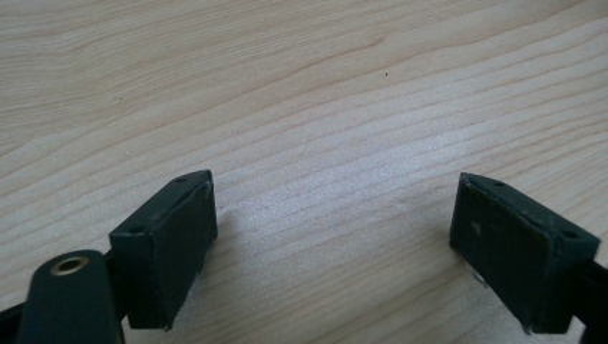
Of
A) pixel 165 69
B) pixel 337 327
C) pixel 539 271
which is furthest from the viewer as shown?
pixel 165 69

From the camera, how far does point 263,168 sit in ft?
0.385

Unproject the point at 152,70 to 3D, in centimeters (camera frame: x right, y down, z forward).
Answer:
(-6.8, -4.6, 13.9)

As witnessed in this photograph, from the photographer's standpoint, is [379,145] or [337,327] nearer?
[337,327]

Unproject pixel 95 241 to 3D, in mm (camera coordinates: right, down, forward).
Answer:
(-71, 23, 105)

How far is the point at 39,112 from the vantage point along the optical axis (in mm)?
128

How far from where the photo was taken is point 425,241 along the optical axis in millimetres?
106

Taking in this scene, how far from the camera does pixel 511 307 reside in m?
0.071

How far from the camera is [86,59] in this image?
142 millimetres

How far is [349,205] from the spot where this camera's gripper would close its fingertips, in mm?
8

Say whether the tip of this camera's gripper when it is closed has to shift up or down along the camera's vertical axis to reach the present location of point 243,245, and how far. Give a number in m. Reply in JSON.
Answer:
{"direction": "down", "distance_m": 0.017}

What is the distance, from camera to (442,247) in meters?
0.105

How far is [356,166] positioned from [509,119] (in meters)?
0.069

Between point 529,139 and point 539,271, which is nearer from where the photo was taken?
point 539,271

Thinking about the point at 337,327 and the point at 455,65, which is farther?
the point at 455,65

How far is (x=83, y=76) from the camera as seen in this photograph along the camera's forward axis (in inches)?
5.40

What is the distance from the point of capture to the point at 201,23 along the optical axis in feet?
0.505

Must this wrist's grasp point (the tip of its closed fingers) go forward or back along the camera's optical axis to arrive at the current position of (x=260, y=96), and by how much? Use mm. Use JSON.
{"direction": "forward", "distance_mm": 19}

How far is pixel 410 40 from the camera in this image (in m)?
0.149

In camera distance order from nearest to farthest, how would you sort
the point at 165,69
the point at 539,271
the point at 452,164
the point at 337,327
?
the point at 539,271
the point at 337,327
the point at 452,164
the point at 165,69

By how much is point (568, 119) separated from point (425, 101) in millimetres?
59

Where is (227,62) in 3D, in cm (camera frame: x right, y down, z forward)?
(-3.5, -5.0, 14.2)

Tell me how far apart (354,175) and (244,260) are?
0.050 meters

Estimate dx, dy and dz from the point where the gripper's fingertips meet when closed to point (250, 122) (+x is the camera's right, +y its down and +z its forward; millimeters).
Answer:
(-31, -28, 13)

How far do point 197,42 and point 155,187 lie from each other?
76 mm

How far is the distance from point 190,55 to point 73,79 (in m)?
0.051

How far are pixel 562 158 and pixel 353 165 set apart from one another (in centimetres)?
8.2
